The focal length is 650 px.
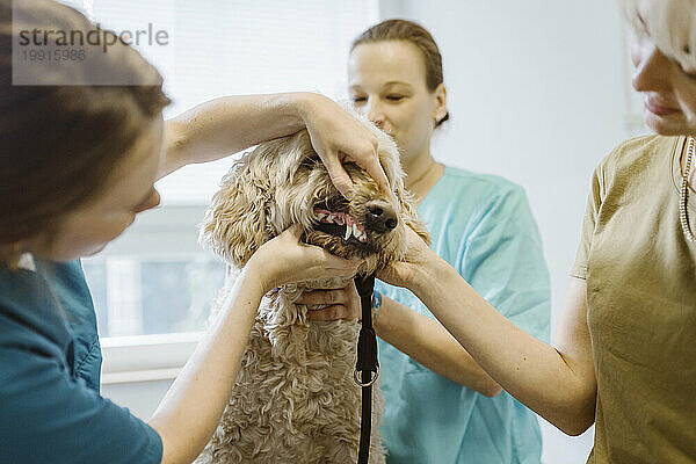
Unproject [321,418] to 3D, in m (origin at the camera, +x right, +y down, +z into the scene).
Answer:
(-0.04, 0.31, 1.08)

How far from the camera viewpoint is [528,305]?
1.35 meters

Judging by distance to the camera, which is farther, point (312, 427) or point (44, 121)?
point (312, 427)

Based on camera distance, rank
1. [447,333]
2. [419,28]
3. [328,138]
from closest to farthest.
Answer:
1. [328,138]
2. [447,333]
3. [419,28]

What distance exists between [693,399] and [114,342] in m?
1.73

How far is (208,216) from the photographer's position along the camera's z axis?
1.10m

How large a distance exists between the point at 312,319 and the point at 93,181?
500 mm

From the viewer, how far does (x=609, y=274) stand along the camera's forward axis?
986mm

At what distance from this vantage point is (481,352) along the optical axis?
1042 millimetres

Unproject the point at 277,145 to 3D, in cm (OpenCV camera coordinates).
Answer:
(-11, -14, 106)

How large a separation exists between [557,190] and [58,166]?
1647 mm

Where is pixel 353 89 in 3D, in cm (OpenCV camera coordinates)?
(1, -33, 153)

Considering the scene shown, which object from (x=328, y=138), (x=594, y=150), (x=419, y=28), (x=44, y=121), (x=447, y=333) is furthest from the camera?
(x=594, y=150)

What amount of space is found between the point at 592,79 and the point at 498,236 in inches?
29.8

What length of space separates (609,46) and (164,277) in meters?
1.66

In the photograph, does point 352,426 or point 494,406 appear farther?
point 494,406

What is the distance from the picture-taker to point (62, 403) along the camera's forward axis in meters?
0.68

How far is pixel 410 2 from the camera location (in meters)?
2.44

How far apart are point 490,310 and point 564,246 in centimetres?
102

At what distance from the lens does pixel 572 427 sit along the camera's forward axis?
3.57ft

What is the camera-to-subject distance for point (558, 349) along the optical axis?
111cm

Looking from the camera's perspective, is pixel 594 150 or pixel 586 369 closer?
pixel 586 369

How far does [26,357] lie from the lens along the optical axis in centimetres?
67
